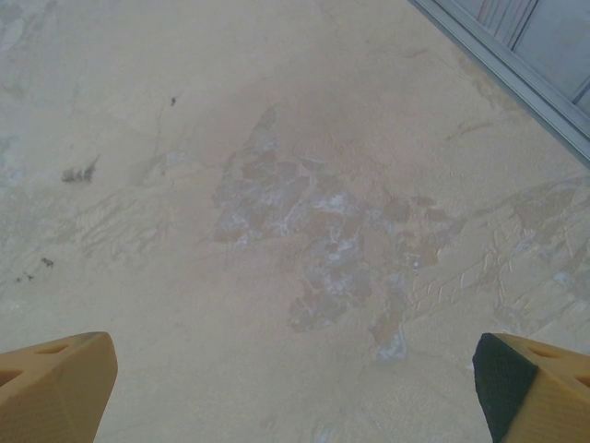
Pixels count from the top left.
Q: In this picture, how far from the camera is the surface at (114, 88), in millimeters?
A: The surface at (114, 88) sits about 329 millimeters away.
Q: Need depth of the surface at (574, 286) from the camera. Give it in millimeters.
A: About 216 millimeters from the camera.
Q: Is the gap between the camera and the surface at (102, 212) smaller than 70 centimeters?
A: yes
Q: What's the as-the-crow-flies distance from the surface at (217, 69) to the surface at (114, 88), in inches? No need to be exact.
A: I get 4 inches.
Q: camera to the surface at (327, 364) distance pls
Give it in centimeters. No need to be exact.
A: Maybe 22 centimeters.
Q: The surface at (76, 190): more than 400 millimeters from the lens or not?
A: no
